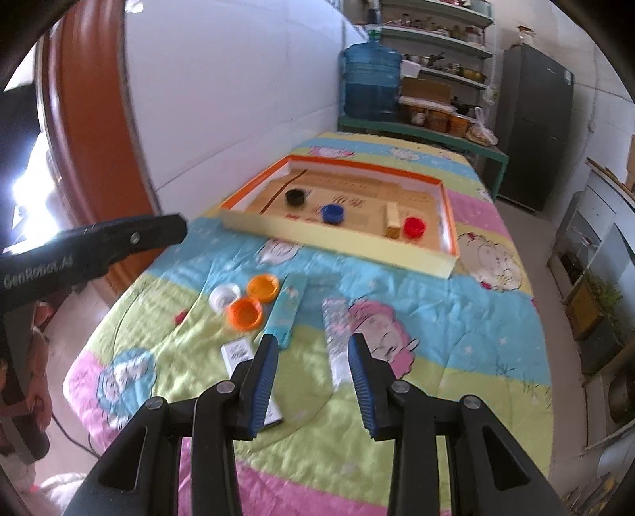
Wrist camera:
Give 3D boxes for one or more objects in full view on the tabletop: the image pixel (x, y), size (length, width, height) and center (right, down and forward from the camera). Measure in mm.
orange bottle cap: [245, 314], [32, 27, 15], [-65, 52, 208] mm

